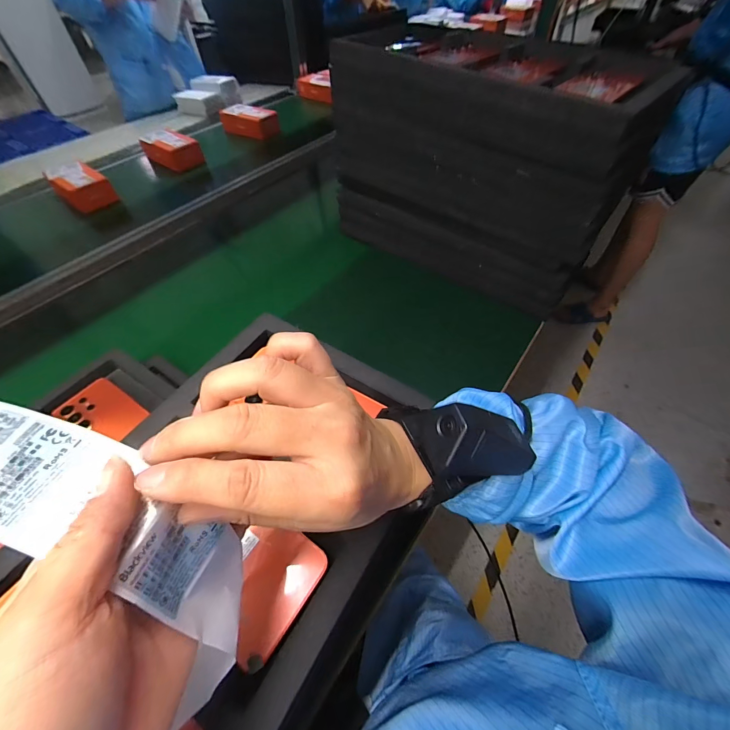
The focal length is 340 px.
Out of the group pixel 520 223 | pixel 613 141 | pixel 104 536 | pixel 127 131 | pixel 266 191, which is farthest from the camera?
pixel 127 131

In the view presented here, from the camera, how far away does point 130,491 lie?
4.94 inches

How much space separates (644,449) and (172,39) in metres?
1.847

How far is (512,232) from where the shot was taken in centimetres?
52.8

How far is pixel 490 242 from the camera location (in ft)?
1.847

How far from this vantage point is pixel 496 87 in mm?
418

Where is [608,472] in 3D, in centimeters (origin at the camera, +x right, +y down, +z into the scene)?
(16.9, 7.4, 23.3)

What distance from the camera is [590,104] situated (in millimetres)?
376

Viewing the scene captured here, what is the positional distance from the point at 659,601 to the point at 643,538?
3.1 centimetres

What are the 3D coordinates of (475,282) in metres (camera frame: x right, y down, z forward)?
(0.201, -0.151, 0.612)

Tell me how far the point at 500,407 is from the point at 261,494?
16.4 centimetres

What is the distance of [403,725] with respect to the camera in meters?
0.230

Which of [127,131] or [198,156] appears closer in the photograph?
[198,156]

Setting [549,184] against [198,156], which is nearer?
[549,184]

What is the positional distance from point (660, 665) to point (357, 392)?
0.811 ft

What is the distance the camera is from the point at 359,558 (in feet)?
0.746

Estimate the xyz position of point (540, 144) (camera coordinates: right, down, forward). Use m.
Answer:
(0.228, -0.287, 0.436)

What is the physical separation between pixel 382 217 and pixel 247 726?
707 mm

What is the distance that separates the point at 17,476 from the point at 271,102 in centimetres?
156.5

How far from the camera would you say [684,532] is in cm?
19.1

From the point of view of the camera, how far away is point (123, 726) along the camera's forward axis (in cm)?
10.9

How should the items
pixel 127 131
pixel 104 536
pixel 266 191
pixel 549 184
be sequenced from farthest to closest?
pixel 127 131 > pixel 266 191 > pixel 549 184 > pixel 104 536

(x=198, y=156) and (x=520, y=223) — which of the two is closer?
(x=520, y=223)
